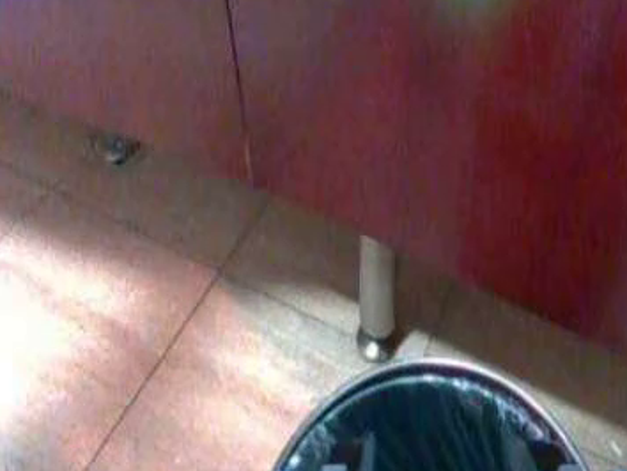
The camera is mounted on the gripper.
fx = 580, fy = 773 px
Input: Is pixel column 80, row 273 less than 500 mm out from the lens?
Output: No
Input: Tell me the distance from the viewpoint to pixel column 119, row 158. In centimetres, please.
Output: 98.6 cm
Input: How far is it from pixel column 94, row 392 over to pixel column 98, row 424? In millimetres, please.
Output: 37 mm
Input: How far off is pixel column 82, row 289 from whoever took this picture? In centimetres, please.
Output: 84.1 cm
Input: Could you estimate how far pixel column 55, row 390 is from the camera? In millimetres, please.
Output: 752 mm
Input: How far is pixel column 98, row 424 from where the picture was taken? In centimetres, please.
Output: 72.0 cm
